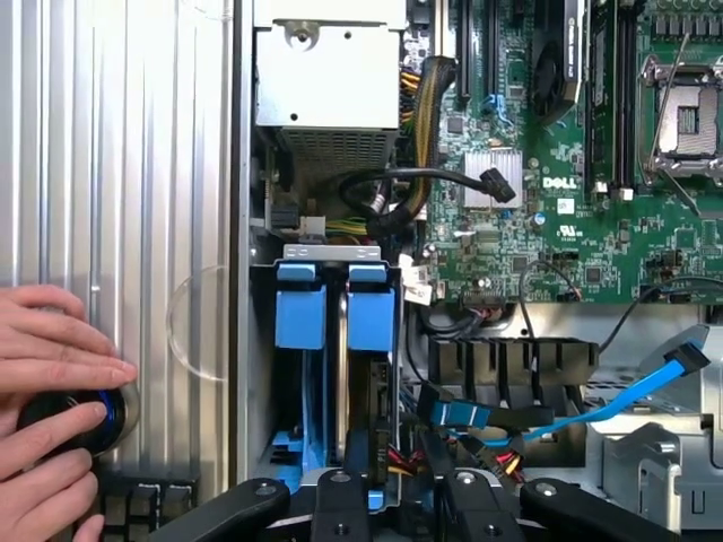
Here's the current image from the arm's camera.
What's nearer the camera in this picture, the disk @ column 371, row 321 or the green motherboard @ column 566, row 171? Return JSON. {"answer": "disk"}
